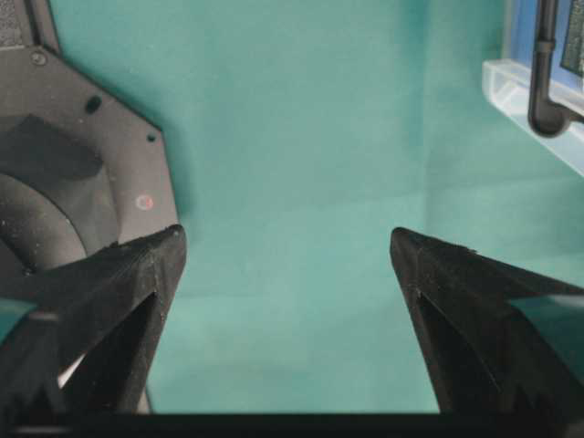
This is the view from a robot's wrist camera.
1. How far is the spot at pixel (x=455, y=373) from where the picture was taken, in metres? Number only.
0.128
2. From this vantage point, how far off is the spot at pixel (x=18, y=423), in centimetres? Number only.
8.5
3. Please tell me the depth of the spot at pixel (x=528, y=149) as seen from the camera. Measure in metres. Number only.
0.414
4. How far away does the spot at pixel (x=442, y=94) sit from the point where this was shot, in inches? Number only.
15.3
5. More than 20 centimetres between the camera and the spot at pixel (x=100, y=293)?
nope
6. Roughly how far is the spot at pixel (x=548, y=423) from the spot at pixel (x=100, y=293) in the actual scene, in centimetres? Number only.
7.9
